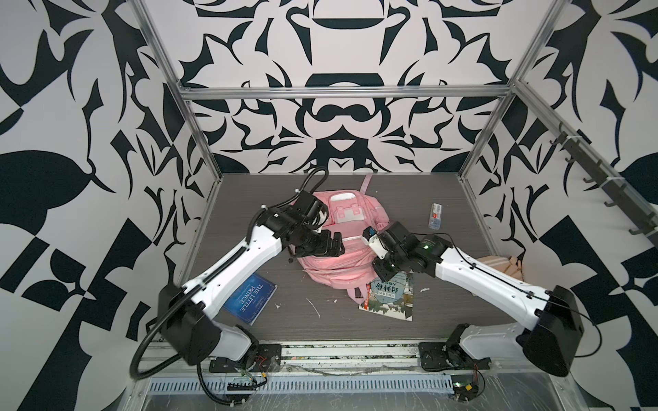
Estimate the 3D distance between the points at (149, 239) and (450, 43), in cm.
116.3
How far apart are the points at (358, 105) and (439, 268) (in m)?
0.727
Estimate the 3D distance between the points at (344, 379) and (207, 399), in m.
0.370
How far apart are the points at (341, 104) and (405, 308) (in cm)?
78.2
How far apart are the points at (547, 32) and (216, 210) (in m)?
1.337
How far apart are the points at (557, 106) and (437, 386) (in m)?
0.885
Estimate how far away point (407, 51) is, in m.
0.868
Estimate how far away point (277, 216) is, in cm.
54.8
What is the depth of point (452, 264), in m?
0.521
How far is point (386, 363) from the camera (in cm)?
74.5
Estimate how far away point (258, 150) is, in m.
1.186
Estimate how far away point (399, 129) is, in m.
1.112
